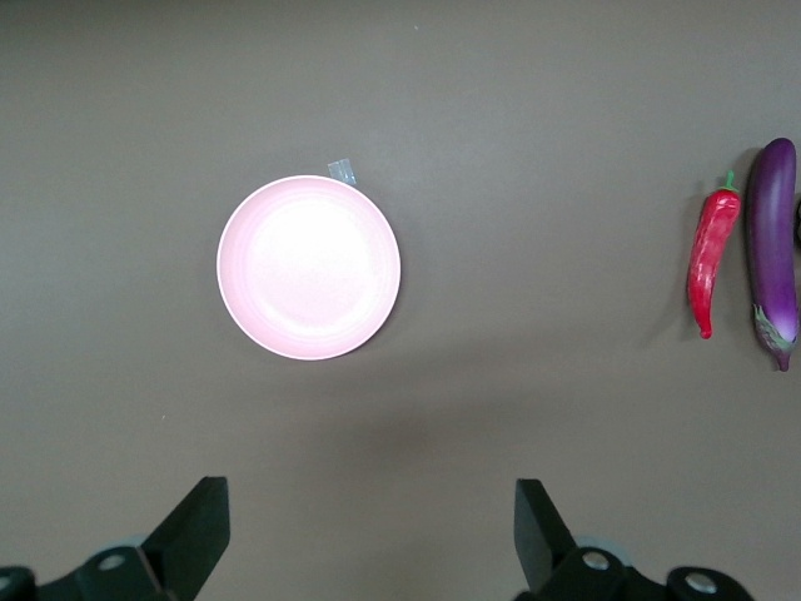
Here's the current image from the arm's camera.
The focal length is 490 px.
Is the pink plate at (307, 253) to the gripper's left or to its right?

Left

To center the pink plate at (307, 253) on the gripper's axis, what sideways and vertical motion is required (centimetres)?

9.7 centimetres to the left, 8.7 centimetres up

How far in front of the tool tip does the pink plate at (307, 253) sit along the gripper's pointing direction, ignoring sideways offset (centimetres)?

Roughly 37.7 centimetres

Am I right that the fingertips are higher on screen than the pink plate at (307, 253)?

No

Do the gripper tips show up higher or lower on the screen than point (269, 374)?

Lower

